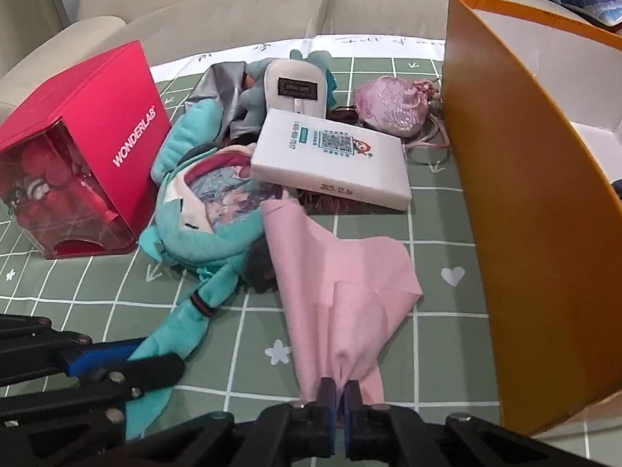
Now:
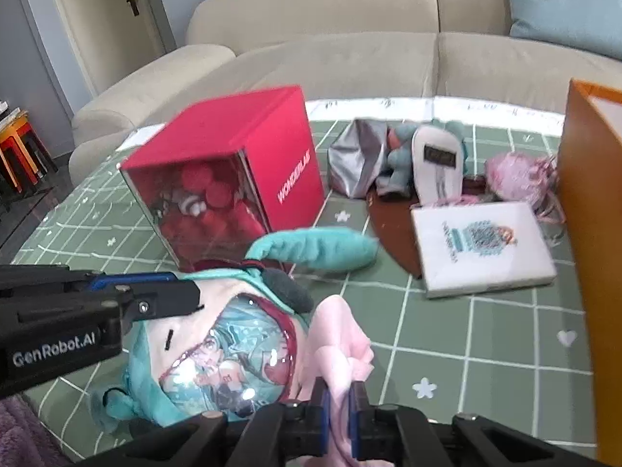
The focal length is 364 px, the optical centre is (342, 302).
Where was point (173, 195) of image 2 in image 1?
[23, 182]
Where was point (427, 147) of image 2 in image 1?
[282, 80]
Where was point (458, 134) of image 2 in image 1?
[321, 63]
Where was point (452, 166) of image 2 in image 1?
[313, 98]
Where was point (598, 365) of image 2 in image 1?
[495, 305]
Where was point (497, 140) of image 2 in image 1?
[378, 71]
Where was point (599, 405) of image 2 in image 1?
[499, 354]
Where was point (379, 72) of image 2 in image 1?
[260, 19]
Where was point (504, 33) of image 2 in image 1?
out of view
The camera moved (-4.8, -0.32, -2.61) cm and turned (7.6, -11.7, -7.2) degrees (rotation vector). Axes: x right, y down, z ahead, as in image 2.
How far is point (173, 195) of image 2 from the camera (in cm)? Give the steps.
In image 1: (23, 182)
Lens distortion: too large to triangulate
Depth ≈ 24.3 cm
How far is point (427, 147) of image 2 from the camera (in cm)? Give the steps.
In image 1: (282, 80)
Lens distortion: too large to triangulate
Depth ≈ 28.0 cm
